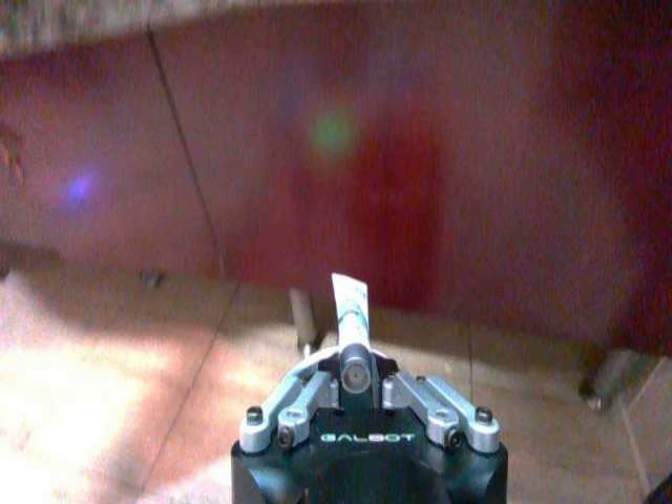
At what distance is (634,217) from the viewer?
0.41 meters

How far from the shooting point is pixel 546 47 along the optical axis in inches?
13.52

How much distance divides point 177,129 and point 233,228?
0.15 metres

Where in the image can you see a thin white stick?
(350, 307)

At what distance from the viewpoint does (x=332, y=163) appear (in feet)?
1.56

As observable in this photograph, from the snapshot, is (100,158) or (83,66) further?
(100,158)

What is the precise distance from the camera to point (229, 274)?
0.66m

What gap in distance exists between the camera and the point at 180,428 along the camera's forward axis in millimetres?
718

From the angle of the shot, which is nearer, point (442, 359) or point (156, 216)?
point (156, 216)

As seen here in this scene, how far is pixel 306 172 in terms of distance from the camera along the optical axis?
0.50 metres

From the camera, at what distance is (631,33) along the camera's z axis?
1.052 ft

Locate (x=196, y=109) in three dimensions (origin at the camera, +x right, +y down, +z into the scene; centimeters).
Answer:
(-20.4, -16.2, 48.7)

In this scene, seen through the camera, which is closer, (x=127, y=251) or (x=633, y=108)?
(x=633, y=108)

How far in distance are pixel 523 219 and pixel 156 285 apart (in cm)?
93.3

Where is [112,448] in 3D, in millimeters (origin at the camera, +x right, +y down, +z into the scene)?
(-471, 295, 706)

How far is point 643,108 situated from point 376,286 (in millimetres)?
370

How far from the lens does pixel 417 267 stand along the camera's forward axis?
1.748 ft

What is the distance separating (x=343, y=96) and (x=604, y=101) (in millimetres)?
282
